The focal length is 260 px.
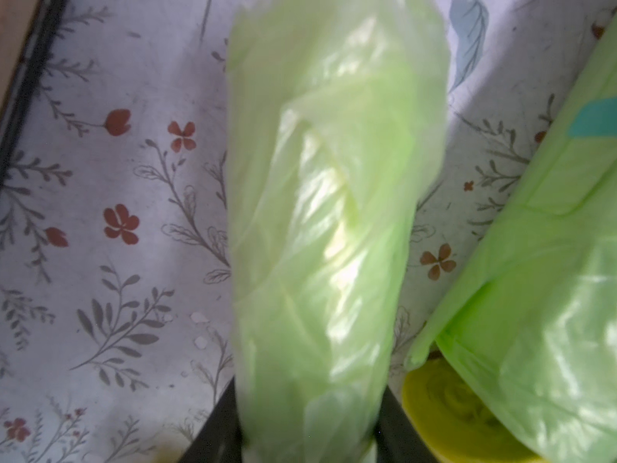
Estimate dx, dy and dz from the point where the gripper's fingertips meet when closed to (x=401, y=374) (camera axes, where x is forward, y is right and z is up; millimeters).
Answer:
(16, 39, -8)

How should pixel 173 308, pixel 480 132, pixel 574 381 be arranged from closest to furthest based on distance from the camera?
pixel 574 381
pixel 480 132
pixel 173 308

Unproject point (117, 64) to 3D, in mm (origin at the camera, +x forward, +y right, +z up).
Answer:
(93, -68, 56)

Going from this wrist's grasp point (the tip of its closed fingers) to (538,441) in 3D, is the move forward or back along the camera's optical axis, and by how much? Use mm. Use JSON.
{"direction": "back", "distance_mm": 32}

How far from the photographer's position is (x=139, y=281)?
0.112m

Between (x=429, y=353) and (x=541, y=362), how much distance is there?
51mm

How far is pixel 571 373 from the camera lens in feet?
0.197

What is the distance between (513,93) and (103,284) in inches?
6.81

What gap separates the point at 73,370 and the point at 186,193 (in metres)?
0.102

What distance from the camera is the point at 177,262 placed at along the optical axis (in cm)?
10.8

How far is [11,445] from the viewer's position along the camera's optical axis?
0.139m

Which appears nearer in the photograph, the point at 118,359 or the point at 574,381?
the point at 574,381

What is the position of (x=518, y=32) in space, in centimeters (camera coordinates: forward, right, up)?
(8.2, 6.8, 6.0)

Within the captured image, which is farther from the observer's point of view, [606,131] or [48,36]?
[48,36]

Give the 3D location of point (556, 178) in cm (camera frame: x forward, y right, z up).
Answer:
(7.0, 6.8, 1.4)

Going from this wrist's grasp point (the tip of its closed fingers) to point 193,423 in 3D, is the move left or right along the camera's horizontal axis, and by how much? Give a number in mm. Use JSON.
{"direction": "left", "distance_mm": 31}

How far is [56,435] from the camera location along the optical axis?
0.135 m

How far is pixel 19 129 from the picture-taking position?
0.100m

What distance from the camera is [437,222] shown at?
0.317 ft

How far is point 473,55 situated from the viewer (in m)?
0.084

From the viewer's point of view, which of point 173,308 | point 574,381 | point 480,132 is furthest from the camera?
point 173,308

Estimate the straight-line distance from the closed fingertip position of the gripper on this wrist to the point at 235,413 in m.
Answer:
0.031

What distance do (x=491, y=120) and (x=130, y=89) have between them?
12.8 centimetres

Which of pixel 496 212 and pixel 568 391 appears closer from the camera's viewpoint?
pixel 568 391

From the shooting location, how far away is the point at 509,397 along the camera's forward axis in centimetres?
6.5

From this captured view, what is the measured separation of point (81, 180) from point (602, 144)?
0.169 metres
